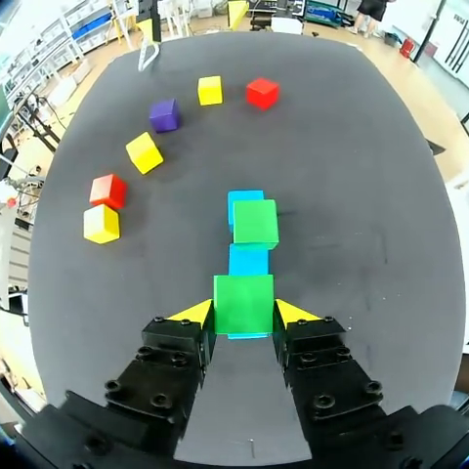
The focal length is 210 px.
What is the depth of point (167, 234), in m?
0.194
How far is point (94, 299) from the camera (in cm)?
17.0
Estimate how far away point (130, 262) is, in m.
0.184
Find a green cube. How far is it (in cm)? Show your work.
Location: (243, 298)
Edges: (213, 306), (274, 306)
Apparent span = 274 − 213 = 61 px
True span ≈ 2.9 cm
Depth = focal length × true span ÷ apparent span = 210 × 2.9 ÷ 61 = 10.0 cm
